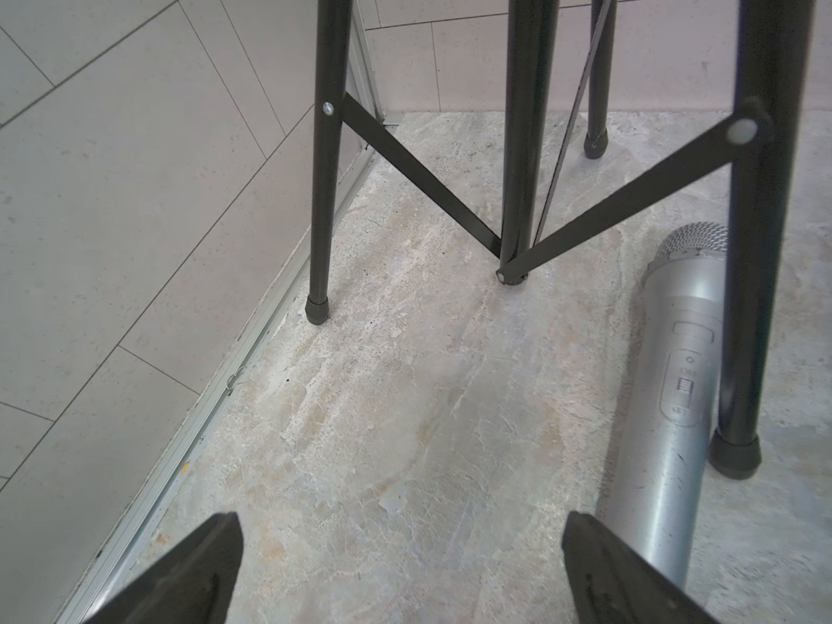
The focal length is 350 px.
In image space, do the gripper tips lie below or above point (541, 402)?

below

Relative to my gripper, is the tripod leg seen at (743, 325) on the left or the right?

right

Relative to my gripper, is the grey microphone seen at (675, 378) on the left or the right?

right

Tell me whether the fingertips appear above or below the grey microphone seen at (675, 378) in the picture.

below

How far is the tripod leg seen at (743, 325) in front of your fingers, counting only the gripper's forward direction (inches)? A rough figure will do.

2 inches

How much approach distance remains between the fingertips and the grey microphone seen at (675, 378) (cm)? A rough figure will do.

8 centimetres

